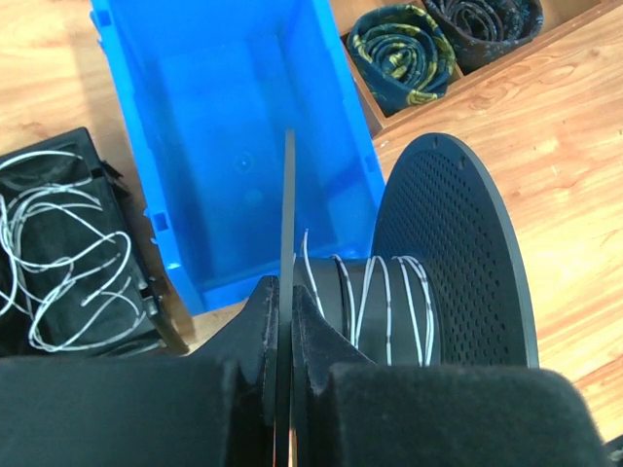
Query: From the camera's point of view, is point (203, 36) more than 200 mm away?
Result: yes
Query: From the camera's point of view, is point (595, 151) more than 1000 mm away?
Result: no
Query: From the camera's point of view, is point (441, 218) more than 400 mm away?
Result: no
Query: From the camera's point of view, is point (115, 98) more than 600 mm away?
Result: no
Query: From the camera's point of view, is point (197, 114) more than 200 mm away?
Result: yes
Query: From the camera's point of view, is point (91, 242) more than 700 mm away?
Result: no
